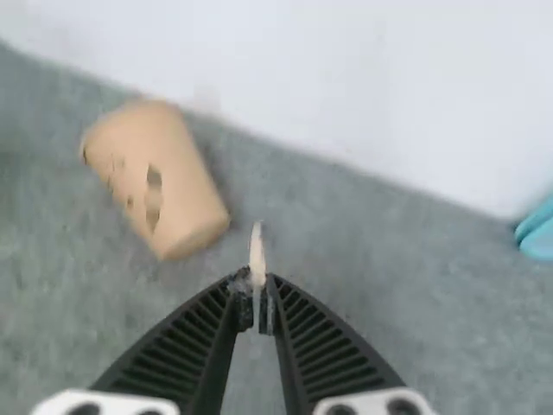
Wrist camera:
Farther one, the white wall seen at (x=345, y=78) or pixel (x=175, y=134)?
The white wall seen at (x=345, y=78).
